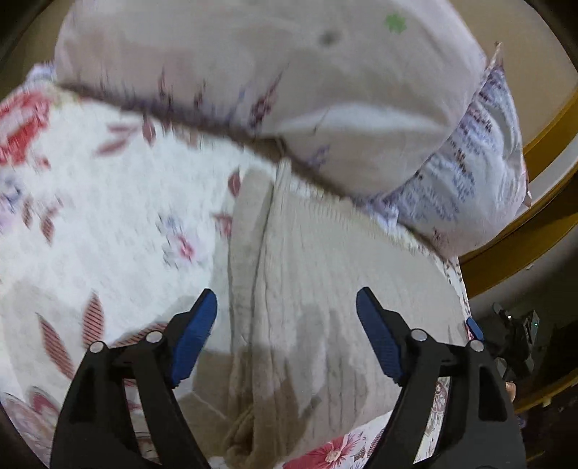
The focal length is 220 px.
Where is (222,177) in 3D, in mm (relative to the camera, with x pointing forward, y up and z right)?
(187, 54, -59)

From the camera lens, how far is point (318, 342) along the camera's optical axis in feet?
0.503

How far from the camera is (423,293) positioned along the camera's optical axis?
1.026 ft

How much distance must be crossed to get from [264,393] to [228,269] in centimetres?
8.9

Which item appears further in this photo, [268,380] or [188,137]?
[188,137]

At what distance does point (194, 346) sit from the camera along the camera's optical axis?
79mm

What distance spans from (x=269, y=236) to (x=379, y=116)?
167mm

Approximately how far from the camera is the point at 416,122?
0.201 metres

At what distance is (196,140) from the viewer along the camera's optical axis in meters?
0.185

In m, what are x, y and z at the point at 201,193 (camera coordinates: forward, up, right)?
(0.166, 0.036, -0.069)

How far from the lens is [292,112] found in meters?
0.190

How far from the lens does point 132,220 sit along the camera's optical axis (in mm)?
120

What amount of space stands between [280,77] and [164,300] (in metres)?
0.190

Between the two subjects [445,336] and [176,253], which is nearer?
[176,253]

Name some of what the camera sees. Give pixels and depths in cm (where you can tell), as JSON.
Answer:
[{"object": "cream ribbed knit garment", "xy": [325, 288], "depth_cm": 18.8}, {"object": "floral bedspread", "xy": [90, 216]}]

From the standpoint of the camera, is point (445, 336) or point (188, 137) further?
point (445, 336)

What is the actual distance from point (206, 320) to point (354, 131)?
8.26 inches

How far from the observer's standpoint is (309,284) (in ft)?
0.591
